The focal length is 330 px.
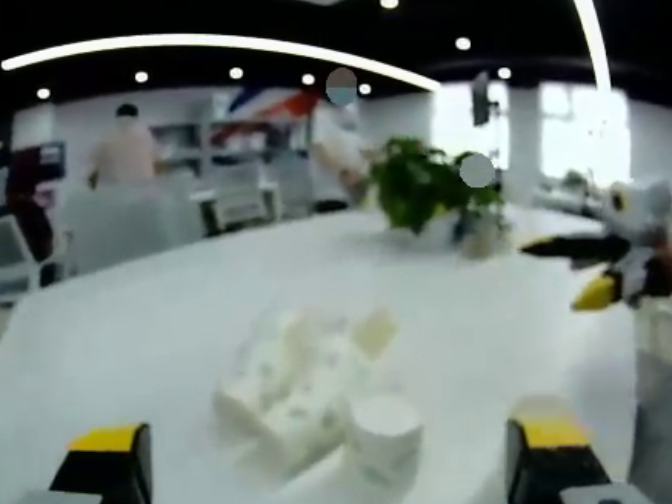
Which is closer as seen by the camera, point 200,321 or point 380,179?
point 200,321

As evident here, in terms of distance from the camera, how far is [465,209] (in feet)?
2.704

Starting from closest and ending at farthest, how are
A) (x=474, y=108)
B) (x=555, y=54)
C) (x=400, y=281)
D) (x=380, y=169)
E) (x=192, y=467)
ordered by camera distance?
(x=192, y=467) → (x=400, y=281) → (x=380, y=169) → (x=474, y=108) → (x=555, y=54)

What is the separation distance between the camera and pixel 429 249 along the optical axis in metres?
0.893

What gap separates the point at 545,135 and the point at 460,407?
5586 millimetres

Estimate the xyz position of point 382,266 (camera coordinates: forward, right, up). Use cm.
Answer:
(76.5, 10.8, -3.3)

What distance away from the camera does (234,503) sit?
20.1 cm

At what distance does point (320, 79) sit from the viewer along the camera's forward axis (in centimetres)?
616.2

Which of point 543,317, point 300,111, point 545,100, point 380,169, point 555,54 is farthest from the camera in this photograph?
point 300,111

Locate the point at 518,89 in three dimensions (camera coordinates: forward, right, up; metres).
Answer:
(4.461, 3.107, 2.831)

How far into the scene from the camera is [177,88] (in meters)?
4.410

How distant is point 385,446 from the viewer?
0.190 metres

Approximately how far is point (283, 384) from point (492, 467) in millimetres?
217

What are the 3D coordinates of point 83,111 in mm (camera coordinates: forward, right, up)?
(3447, -3643, 2222)

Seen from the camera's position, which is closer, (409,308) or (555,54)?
(409,308)

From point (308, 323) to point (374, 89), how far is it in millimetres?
7193

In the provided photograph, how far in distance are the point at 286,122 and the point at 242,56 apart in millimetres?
1569

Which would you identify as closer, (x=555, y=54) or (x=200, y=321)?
(x=200, y=321)

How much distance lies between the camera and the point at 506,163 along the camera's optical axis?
16.126 ft

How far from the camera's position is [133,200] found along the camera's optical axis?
37.27 inches

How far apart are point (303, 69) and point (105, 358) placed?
667.5cm

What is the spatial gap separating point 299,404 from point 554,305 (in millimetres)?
538

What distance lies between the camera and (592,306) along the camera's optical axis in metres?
0.214
